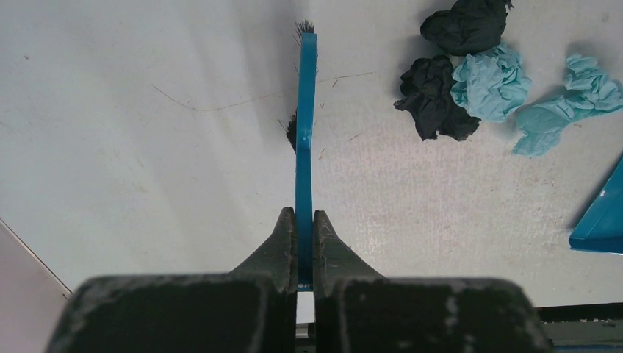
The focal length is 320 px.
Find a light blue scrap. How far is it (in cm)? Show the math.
Pixel: (491, 86)
Endpoints: (467, 111), (518, 53)
Size in the image = sqrt((518 - 467)^2 + (111 - 53)^2) = 77 px
Actual size: about 5.0 cm
Depth = focal length * actual size / size in the image = 320 * 5.0 / 77 = 20.8 cm
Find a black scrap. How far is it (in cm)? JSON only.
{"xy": [438, 114], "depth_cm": 22.7}
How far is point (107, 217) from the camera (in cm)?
32.6
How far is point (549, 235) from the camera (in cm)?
31.1
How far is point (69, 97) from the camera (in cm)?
25.1
